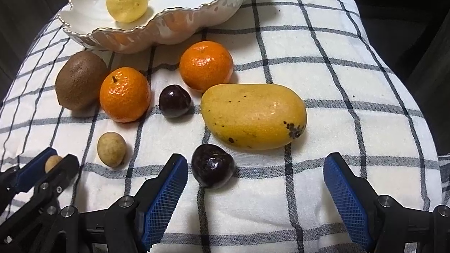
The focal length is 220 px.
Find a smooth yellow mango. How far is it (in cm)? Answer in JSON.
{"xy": [261, 117], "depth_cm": 13.9}
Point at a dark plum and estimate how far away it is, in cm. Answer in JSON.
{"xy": [212, 164], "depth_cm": 13.3}
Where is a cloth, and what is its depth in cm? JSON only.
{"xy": [265, 243], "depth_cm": 12.1}
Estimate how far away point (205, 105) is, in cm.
15.8
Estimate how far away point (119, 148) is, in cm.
14.2
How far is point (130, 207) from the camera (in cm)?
6.8
